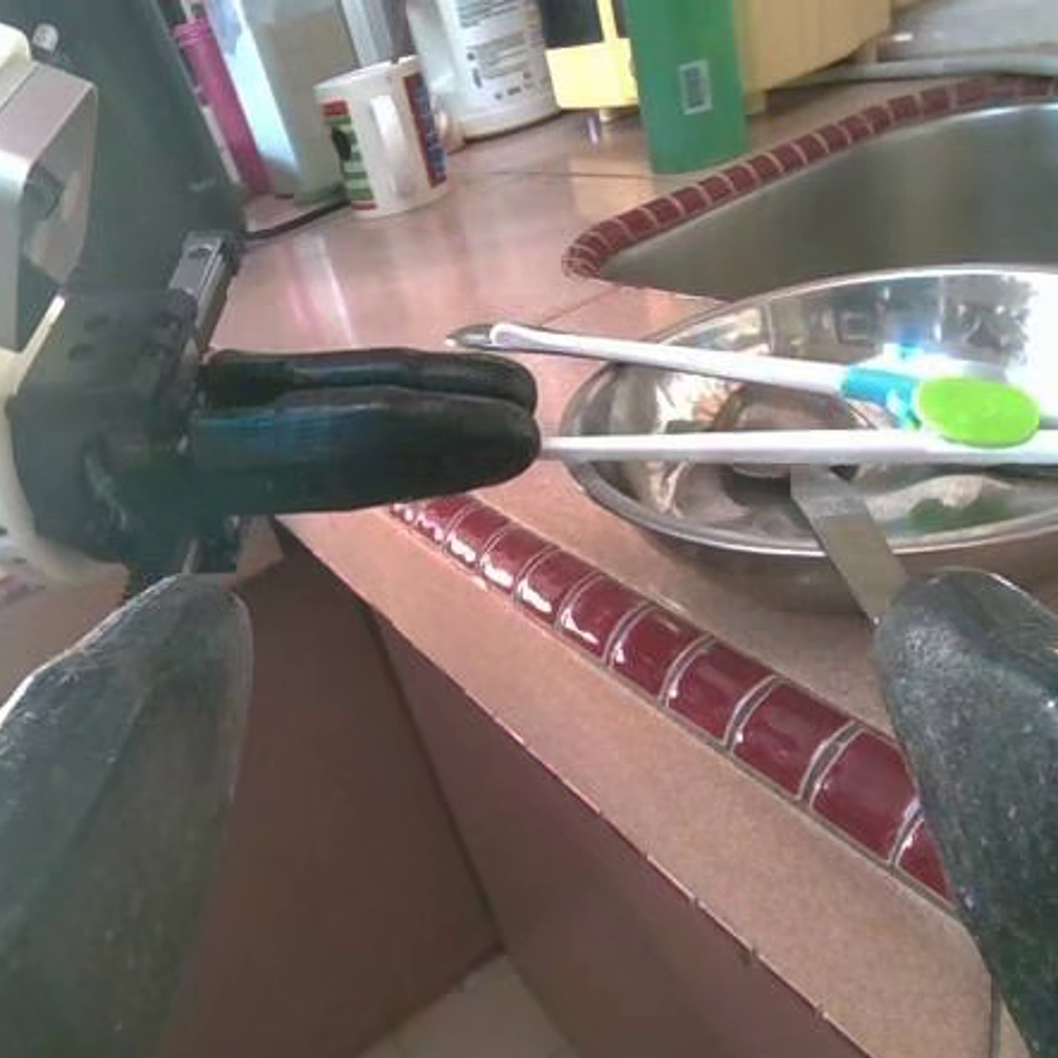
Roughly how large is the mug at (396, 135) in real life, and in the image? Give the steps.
True span: about 7.0 cm
Edges: (339, 153), (433, 124)
Span in pixels = sqrt((433 - 339)^2 + (153 - 124)^2) = 98 px
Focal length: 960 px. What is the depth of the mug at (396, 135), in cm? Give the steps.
Depth = focal length * true span / span in pixels = 960 * 7.0 / 98 = 68.6 cm
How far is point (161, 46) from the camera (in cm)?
65.9
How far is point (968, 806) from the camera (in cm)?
8.1
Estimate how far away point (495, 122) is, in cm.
86.5
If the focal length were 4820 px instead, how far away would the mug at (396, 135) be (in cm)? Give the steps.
Depth = focal length * true span / span in pixels = 4820 * 7.0 / 98 = 344.3 cm
